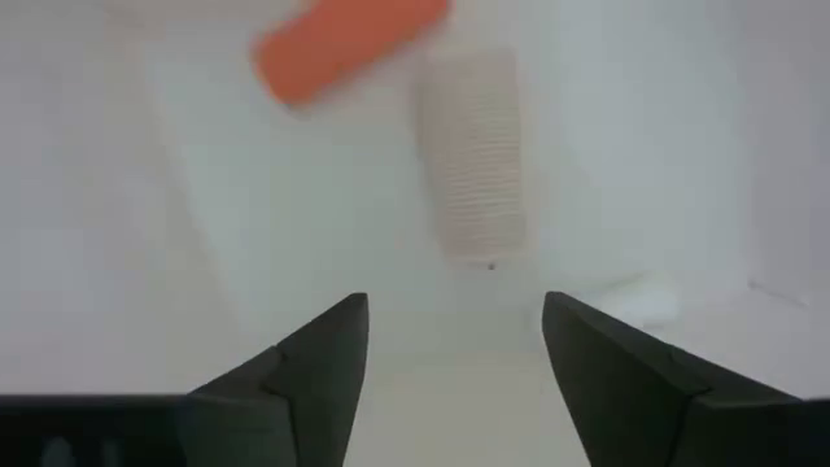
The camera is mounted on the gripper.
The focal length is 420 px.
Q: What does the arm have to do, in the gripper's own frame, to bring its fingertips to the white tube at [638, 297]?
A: Move 12.2 centimetres to the right, 6.7 centimetres down and 12.6 centimetres forward.
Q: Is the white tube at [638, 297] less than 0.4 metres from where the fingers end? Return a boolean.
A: true
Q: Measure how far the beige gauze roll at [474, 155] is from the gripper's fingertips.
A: Estimated at 13.1 centimetres.
